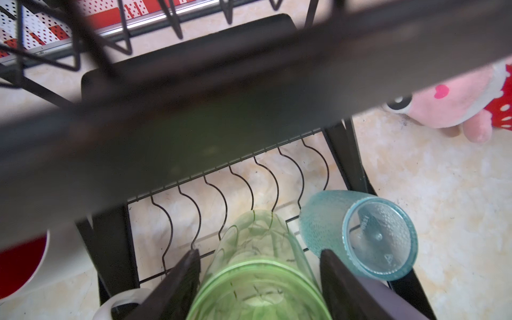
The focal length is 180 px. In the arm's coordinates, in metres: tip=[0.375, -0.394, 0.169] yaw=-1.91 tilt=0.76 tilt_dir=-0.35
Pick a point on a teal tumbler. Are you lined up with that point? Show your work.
Teal tumbler: at (360, 232)
Going straight down, the gripper lands at: (257, 233)
Gap right in the picture: about 0.079 m
Gap up in the picture: about 0.009 m
Picture right, in the arm's axes = (cos(yaw), sin(yaw)) = (cos(-1.91), sin(-1.91)) = (-0.333, -0.943)
Picture up, in the arm's axes = (-sin(yaw), cos(yaw)) = (0.943, -0.333)
Move = gap right * picture right + gap up * picture up = 0.079 * (-0.333, -0.943) + 0.009 * (0.943, -0.333) = (-0.018, -0.077) m
Goal = tip + move = (0.375, -0.394) + (-0.018, -0.077) = (0.357, -0.471) m
Distance to move = sqrt((-0.018)^2 + (-0.077)^2) = 0.079 m
Lined up (within 0.02 m)? 0.079 >= 0.02, so no
